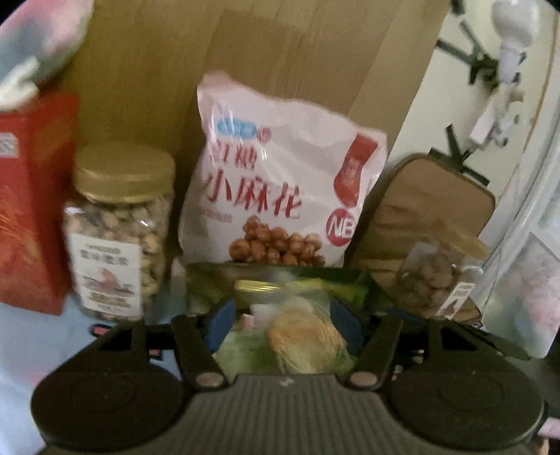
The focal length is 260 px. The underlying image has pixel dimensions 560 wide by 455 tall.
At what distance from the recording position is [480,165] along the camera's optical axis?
0.384 metres

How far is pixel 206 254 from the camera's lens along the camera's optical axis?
0.249 metres

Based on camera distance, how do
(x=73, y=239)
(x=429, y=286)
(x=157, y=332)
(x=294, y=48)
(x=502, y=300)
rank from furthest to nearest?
(x=502, y=300) → (x=429, y=286) → (x=294, y=48) → (x=73, y=239) → (x=157, y=332)

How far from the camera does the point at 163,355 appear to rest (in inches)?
7.93

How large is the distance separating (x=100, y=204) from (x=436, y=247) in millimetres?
358

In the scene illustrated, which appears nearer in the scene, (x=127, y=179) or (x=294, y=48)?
(x=127, y=179)

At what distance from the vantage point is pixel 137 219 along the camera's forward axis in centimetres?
16.9

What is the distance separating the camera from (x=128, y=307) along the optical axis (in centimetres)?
19.5

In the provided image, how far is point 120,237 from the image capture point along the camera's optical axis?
0.534 feet

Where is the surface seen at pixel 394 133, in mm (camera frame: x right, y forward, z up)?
(146, 310, 146)

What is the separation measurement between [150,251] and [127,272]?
2.7cm

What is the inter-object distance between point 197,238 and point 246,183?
0.074 m

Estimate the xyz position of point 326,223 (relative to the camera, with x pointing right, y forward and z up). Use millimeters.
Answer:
(42, 271, 18)

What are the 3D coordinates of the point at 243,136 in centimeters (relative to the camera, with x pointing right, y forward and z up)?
(-3.8, 21.5, 9.2)

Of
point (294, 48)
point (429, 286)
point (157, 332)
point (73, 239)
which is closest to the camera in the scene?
point (157, 332)

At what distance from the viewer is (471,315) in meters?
0.435

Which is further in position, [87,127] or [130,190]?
[87,127]

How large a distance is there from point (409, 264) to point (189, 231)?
288mm

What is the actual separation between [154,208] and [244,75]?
15.9 centimetres

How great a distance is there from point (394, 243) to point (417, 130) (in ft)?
0.603

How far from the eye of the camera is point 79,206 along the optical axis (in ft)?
0.473

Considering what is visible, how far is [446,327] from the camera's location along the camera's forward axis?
0.077 m

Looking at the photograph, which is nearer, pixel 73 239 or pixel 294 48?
pixel 73 239
